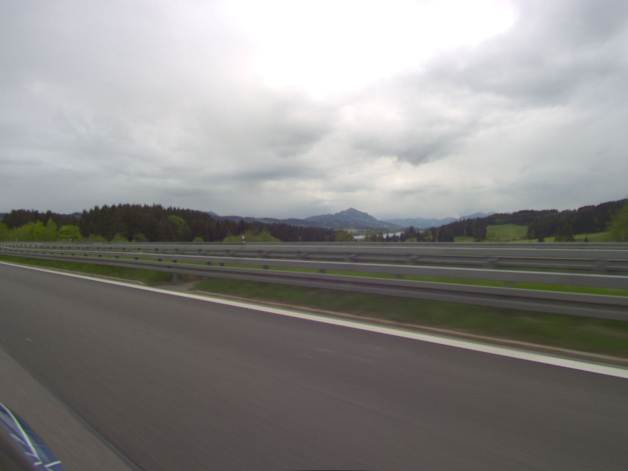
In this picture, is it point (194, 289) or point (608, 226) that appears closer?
point (194, 289)

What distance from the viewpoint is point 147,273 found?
1524cm

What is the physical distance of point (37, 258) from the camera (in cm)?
2501

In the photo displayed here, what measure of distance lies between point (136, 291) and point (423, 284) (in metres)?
8.85

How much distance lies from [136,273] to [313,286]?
31.4ft

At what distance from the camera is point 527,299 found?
5.60 m

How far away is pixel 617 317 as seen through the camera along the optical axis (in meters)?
4.76

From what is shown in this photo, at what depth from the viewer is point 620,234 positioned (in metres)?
22.7

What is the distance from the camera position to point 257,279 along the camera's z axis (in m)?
9.80

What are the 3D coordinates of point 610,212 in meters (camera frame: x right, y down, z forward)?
(18.34, -1.38, 23.39)

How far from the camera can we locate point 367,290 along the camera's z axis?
744cm

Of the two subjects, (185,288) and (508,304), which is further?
(185,288)

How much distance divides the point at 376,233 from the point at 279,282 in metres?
27.1

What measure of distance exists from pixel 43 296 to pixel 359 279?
9.13 meters

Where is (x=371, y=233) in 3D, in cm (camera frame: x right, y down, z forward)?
(537, -18, 3581)

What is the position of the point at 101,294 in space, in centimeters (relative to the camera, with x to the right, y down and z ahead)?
(-609, 165, 1157)

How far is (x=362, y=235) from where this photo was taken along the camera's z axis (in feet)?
118

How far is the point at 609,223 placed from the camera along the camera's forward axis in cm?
2310

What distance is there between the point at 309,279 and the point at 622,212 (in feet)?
79.7

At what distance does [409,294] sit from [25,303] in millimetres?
9460

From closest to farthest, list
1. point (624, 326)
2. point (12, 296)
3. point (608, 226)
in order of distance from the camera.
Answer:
point (624, 326) → point (12, 296) → point (608, 226)

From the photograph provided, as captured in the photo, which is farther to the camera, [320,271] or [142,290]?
[142,290]

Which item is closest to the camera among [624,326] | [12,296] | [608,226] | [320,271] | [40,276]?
[624,326]
